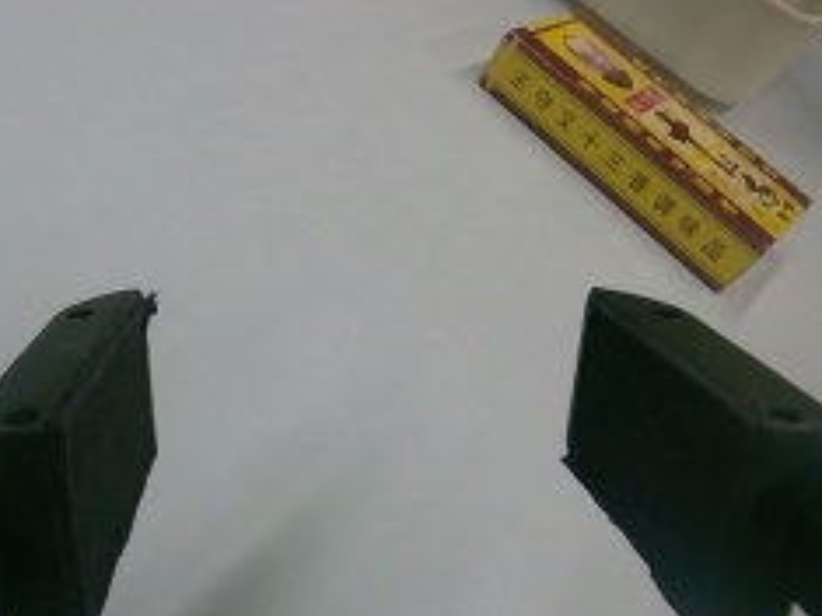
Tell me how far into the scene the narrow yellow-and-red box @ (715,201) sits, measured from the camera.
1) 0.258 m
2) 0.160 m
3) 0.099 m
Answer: 1)
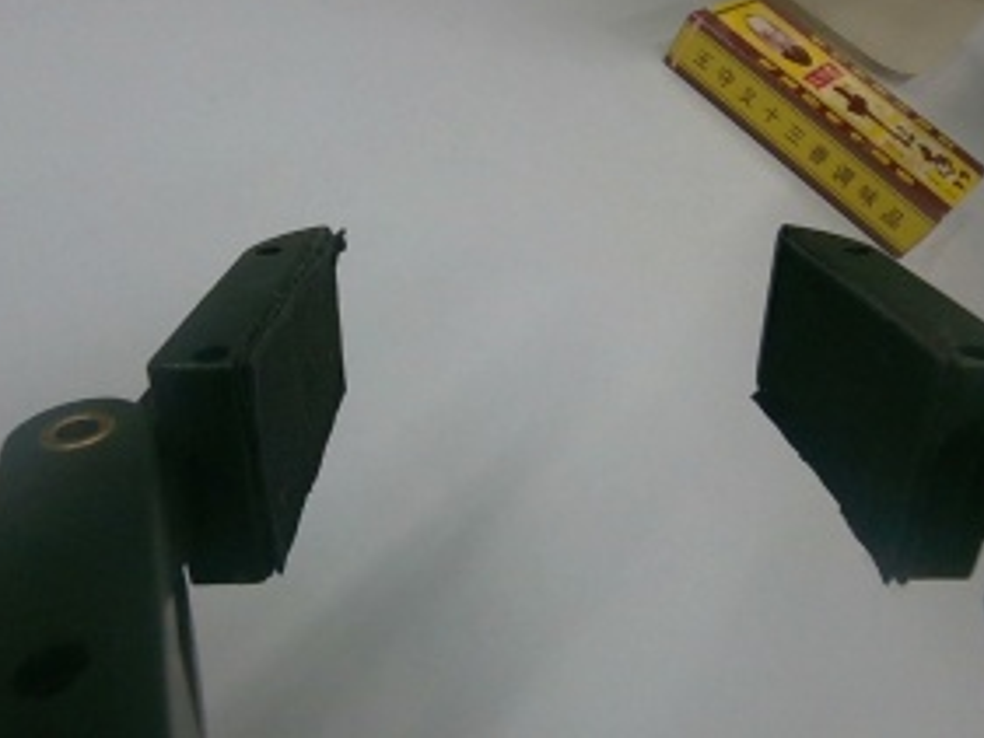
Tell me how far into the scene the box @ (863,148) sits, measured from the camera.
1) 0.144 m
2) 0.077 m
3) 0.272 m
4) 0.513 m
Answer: 3)
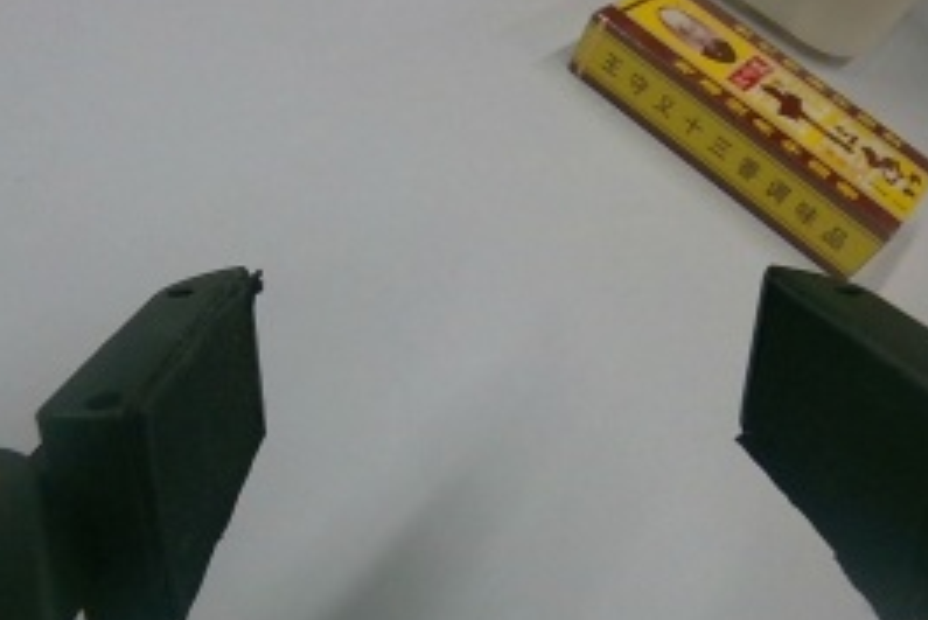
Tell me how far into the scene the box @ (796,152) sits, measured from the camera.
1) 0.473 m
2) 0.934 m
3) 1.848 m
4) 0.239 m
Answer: 4)
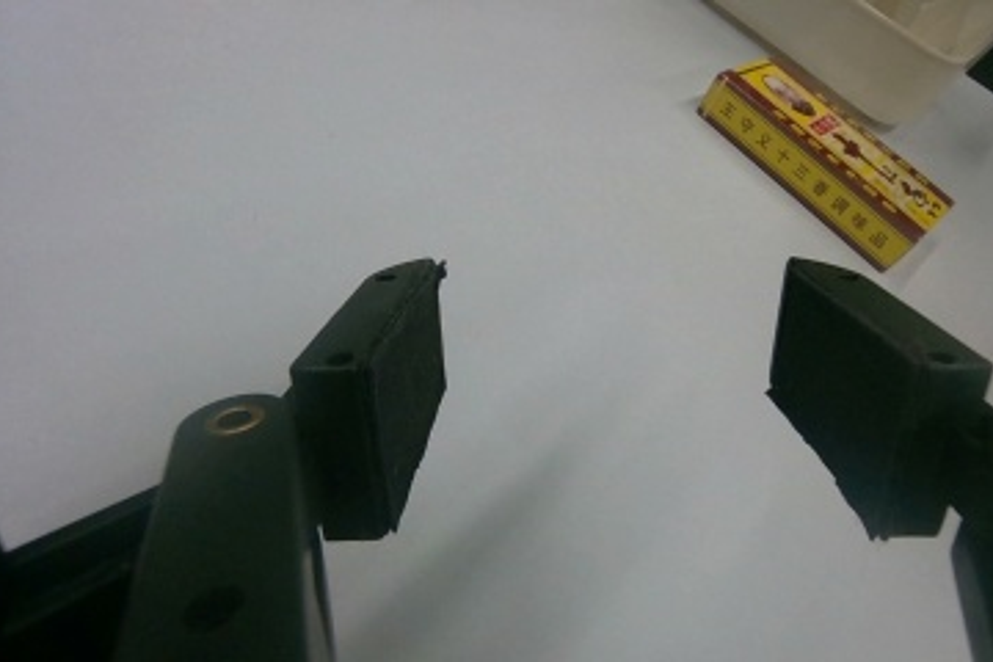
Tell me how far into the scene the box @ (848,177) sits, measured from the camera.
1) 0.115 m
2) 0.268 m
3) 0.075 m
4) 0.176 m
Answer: 2)
